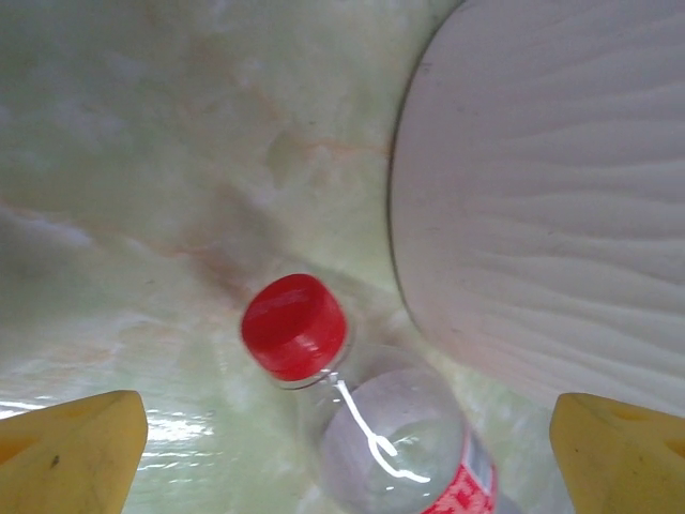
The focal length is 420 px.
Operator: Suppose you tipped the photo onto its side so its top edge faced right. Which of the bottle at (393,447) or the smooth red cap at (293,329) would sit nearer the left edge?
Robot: the bottle
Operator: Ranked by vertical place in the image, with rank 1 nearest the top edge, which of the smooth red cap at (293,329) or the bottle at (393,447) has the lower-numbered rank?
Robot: the smooth red cap
